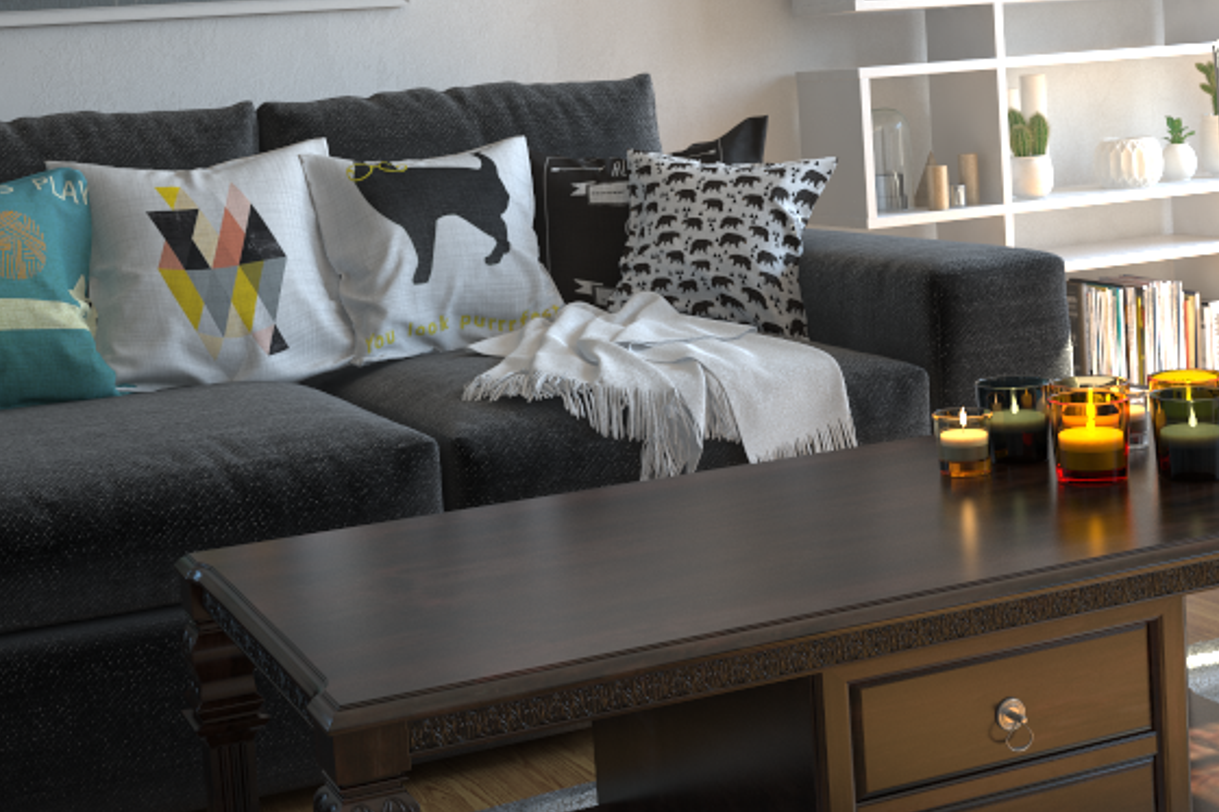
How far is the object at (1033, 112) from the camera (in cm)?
389.1
